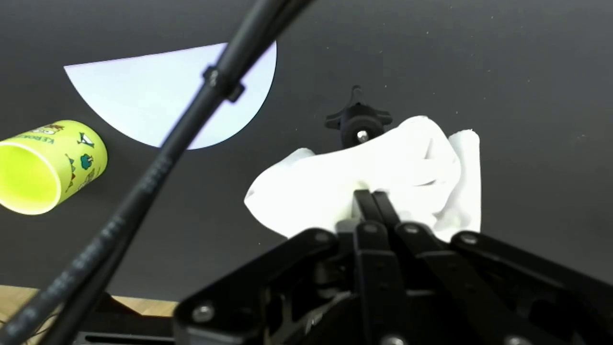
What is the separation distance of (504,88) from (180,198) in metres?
0.444

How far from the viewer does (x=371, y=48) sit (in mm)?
408

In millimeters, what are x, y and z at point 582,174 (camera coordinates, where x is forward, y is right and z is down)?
(462, 361, 0)

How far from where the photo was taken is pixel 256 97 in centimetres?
43.4

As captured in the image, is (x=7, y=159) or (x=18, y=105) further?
(x=18, y=105)

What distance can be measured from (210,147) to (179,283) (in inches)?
9.57

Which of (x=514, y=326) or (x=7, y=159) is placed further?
(x=7, y=159)

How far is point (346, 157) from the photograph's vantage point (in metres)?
0.180

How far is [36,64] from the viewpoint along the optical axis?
427 millimetres

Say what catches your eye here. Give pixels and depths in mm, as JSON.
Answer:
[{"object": "black knob", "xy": [358, 121], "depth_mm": 200}, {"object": "towel", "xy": [306, 191], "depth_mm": 180}]

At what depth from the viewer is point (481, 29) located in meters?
0.396

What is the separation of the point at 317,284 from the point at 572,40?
1.462 ft

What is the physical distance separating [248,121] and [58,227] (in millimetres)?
340

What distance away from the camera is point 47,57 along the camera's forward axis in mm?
423

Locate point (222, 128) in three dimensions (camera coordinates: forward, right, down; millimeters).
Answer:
(451, -110, -59)

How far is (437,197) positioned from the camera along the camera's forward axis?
0.178 m

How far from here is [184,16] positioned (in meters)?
0.400

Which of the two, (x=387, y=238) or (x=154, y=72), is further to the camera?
(x=154, y=72)
